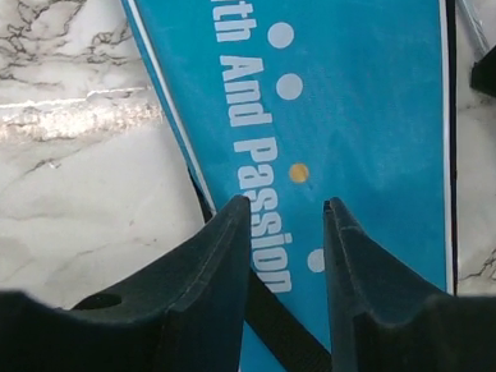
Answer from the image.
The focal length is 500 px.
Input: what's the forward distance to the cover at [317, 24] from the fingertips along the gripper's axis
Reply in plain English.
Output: The cover at [317, 24] lies ahead of the gripper tips, along the gripper axis, by 10.4 centimeters.
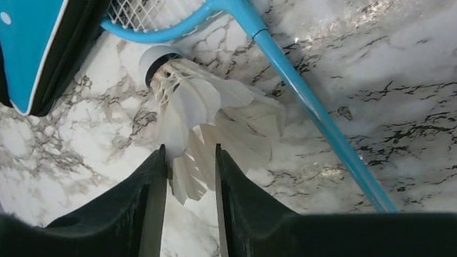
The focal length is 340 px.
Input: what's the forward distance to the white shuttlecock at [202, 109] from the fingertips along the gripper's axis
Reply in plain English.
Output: The white shuttlecock at [202, 109] lies ahead of the gripper tips, along the gripper axis, by 0.9 centimeters.
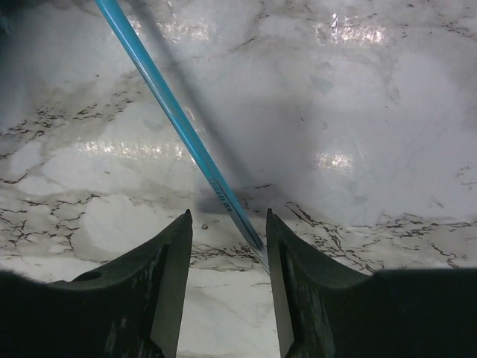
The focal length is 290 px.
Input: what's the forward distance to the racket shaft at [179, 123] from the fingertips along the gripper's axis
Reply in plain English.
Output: The racket shaft at [179, 123] lies ahead of the gripper tips, along the gripper axis, by 2.0 centimeters.
